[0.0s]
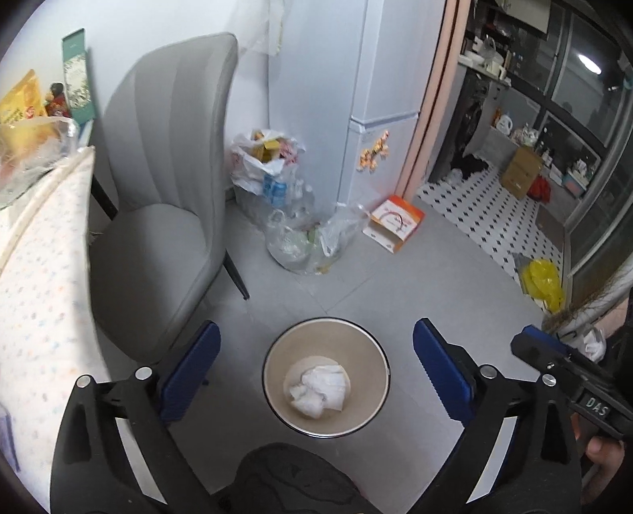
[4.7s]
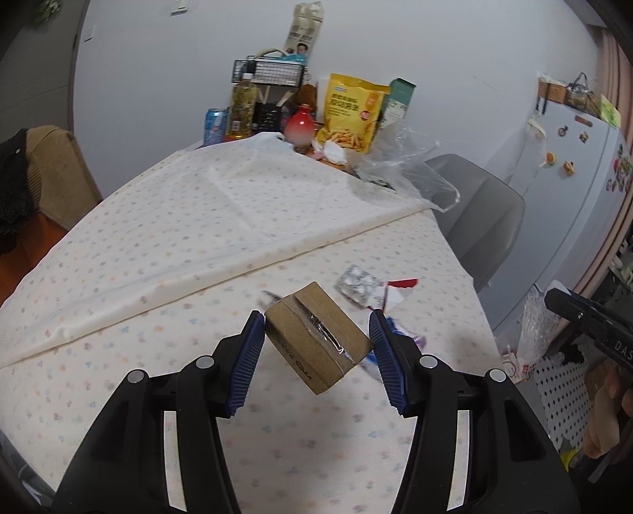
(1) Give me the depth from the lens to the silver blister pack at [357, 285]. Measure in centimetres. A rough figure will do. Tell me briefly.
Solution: The depth is 27cm.
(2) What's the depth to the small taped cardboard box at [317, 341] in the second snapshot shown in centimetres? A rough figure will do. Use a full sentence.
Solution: The small taped cardboard box at [317, 341] in the second snapshot shown sits about 10cm away.
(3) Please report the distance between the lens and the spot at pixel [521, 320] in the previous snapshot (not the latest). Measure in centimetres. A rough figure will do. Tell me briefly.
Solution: That's 96cm.
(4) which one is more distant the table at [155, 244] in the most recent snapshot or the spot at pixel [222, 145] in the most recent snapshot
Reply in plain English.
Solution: The spot at pixel [222, 145] in the most recent snapshot, by depth.
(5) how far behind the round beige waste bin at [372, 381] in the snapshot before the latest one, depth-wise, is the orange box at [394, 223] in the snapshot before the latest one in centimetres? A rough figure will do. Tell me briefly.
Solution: Around 62cm deeper.
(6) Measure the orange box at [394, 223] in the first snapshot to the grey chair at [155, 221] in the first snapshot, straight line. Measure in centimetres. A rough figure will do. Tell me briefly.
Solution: Best guess: 97cm.
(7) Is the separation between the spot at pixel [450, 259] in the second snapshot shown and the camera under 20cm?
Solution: No.
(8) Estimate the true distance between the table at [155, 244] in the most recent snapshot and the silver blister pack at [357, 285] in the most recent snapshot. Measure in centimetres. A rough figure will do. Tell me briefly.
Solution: Around 26cm.
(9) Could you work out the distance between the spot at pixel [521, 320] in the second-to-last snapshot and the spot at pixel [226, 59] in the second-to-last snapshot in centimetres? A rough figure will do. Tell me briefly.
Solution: It comes to 160cm.
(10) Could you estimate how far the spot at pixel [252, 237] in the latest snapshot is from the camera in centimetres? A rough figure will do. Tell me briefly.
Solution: That's 33cm.
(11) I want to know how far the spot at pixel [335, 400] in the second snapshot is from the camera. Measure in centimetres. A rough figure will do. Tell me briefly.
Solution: 19cm, roughly.
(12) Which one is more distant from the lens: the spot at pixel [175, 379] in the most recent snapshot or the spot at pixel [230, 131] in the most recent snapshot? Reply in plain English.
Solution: The spot at pixel [230, 131] in the most recent snapshot, I'd say.
